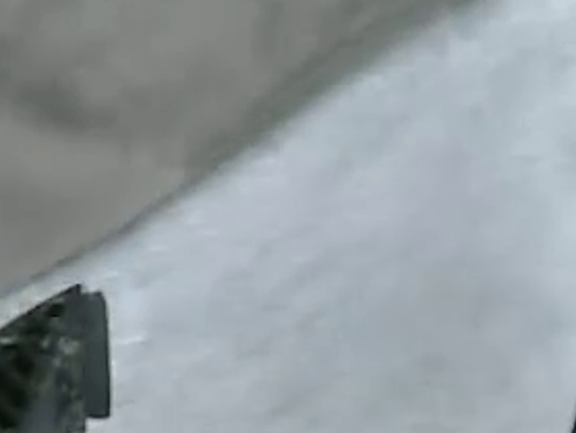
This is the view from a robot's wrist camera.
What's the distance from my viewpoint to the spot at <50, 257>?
about 21.7cm

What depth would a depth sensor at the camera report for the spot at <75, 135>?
about 21.3cm

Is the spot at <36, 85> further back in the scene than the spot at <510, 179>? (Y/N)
N

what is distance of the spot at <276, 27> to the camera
about 22.6cm

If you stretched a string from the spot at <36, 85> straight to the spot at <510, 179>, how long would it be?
about 13.0cm

